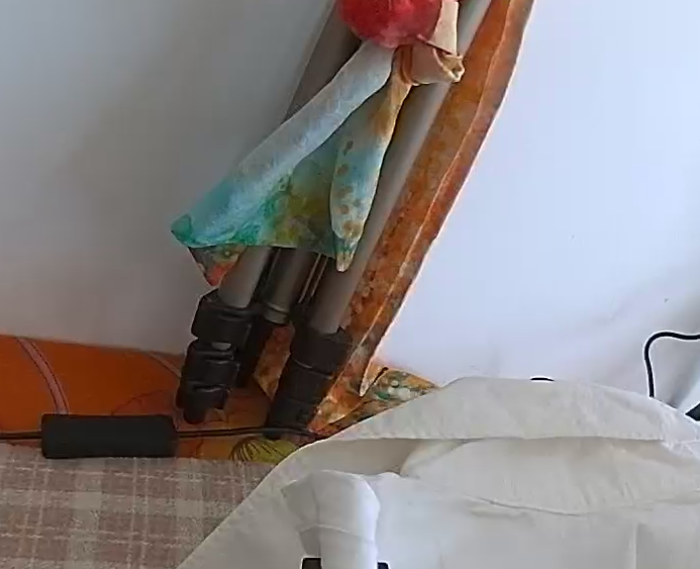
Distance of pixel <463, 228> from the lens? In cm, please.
34.5 centimeters.
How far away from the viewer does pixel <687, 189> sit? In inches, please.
14.2 inches.
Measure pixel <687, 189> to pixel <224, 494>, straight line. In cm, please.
33.4 centimeters.
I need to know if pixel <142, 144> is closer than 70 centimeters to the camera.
Yes.
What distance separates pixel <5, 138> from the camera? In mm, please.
257 millimeters.
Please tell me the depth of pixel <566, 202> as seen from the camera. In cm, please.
34.9 centimeters.
